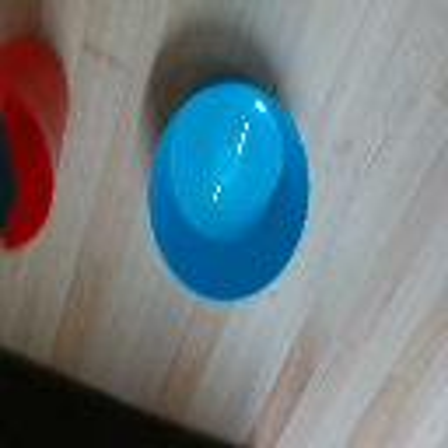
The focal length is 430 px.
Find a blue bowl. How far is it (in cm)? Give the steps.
Pixel: (229, 190)
Edges: (152, 190), (309, 190)
Apparent size = 309 − 152 = 157 px
Actual size ≈ 11.6 cm
Distance from the camera = focal length × actual size ÷ apparent size = 430 × 11.6 ÷ 157 = 31.8 cm
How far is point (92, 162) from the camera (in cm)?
33.7
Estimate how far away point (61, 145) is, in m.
0.295
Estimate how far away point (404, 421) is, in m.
0.451
